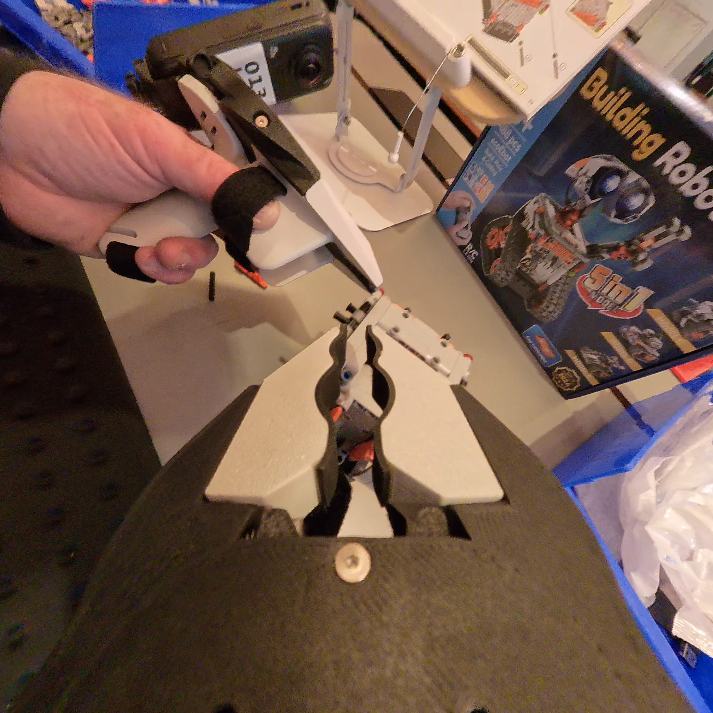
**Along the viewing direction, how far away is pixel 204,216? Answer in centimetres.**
18.0 cm

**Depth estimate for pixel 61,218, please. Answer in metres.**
0.158 m

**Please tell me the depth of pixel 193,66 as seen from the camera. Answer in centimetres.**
15.8 cm

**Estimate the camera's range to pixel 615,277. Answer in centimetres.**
29.1 cm

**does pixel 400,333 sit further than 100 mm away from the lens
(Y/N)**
Y

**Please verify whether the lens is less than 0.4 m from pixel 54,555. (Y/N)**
Y

